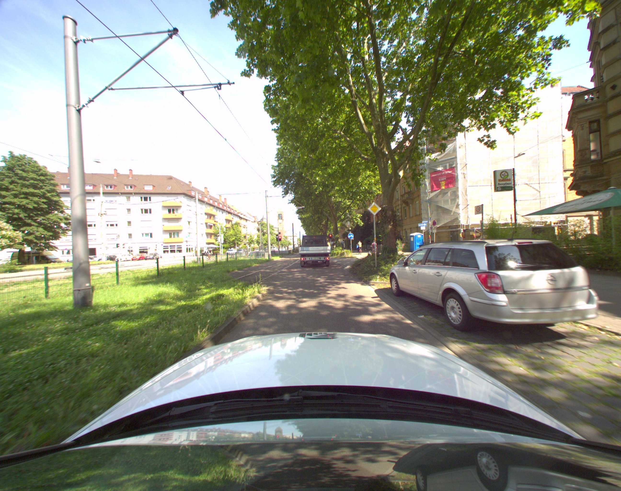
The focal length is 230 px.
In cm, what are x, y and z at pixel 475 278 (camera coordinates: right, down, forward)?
(244, 52, 353)

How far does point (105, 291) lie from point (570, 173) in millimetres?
24740

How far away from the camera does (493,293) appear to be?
10.9 ft

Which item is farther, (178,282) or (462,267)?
(178,282)

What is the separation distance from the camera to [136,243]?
177 feet

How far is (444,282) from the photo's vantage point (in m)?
4.25

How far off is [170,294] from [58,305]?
241cm

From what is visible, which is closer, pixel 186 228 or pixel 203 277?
pixel 203 277

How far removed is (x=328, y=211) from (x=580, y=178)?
2746 cm

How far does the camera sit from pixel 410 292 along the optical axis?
18.6 feet

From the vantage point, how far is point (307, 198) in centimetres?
3037

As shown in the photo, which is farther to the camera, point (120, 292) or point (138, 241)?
point (138, 241)

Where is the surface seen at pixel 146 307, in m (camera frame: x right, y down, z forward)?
(-4.38, 1.61, 6.02)

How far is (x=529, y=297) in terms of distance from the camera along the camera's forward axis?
3.26 meters

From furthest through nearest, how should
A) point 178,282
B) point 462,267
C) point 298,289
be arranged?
point 178,282
point 298,289
point 462,267

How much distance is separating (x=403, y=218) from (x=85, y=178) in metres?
38.9

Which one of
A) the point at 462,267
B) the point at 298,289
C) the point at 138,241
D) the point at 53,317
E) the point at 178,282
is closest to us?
the point at 462,267

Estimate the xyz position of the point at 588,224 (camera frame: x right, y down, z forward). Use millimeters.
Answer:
(9566, -671, 8120)

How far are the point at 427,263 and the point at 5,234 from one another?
41.2m

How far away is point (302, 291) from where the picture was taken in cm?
749

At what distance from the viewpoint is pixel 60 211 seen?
121 feet

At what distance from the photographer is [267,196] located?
84.6 feet

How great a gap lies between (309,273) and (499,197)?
1008 inches
